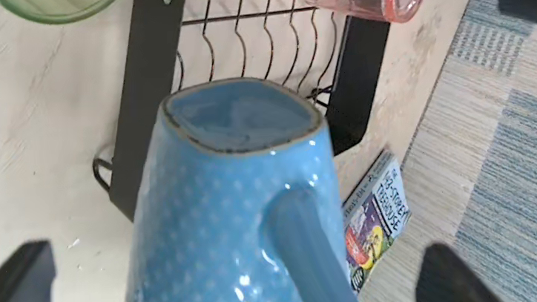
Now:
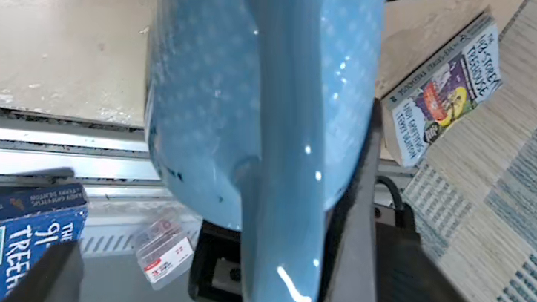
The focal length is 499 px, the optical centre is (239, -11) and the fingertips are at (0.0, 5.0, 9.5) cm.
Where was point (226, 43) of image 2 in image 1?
[228, 295]
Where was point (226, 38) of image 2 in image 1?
[227, 289]
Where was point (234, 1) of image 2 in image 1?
[227, 251]
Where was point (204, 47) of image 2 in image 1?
out of view
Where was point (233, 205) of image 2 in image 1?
out of view
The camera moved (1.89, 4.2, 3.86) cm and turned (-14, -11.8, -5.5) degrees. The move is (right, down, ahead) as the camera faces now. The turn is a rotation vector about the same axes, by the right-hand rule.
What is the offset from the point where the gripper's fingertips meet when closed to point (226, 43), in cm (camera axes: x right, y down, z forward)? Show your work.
Same point in image 1: (228, 295)
Lens distortion: small, but non-square pixels can throw off triangulation
Estimated depth ~ 12.7 cm
Right of the camera = (x - centre x) * depth / focal length = (226 - 239) * 12.7 / 499 = -0.3 cm
Down from the camera = (y - centre y) * depth / focal length = (43 - (-11)) * 12.7 / 499 = 1.4 cm
From the fingertips = (right, down, depth) - fingertips = (-0.3, 1.4, 12.7) - (0.0, 5.0, 9.5) = (-0.3, -3.6, 3.2) cm
Between the fingers? no
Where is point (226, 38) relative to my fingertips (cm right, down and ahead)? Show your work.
Same point in image 1: (227, 289)
Lens distortion: small, but non-square pixels can throw off triangulation
Estimated depth ~ 12.7 cm
Right of the camera = (x - centre x) * depth / focal length = (226 - 239) * 12.7 / 499 = -0.3 cm
Down from the camera = (y - centre y) * depth / focal length = (38 - (-11)) * 12.7 / 499 = 1.2 cm
From the fingertips = (right, down, depth) - fingertips = (-0.3, 1.2, 12.7) - (0.0, 5.0, 9.5) = (-0.3, -3.8, 3.2) cm
Between the fingers? no
